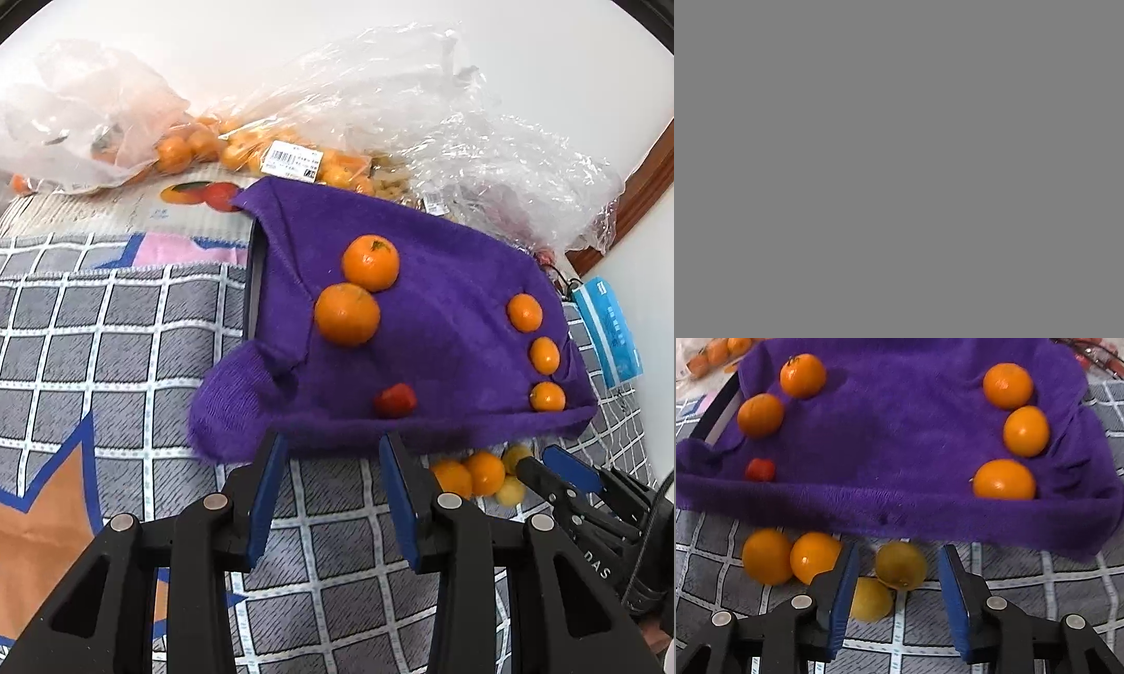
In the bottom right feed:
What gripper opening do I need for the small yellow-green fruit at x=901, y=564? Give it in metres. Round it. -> 0.03 m
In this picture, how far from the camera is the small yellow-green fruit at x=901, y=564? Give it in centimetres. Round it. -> 13 cm
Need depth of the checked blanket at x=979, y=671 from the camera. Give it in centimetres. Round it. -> 11 cm
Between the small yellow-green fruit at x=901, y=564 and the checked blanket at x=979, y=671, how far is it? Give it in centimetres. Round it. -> 7 cm
